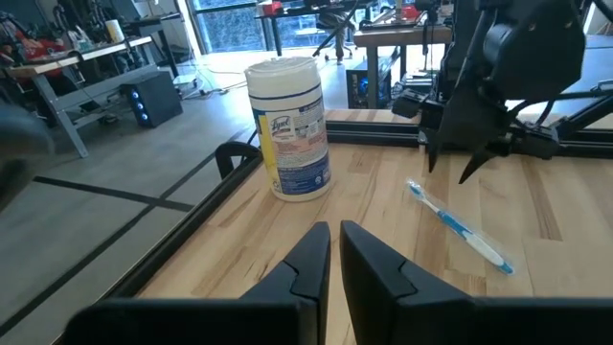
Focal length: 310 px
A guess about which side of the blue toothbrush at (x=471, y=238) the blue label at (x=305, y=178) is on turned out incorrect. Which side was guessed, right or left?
right
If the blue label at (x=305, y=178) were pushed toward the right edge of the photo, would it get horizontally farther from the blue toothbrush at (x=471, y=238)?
no
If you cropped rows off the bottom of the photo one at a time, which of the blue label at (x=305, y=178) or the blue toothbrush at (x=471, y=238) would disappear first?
the blue toothbrush
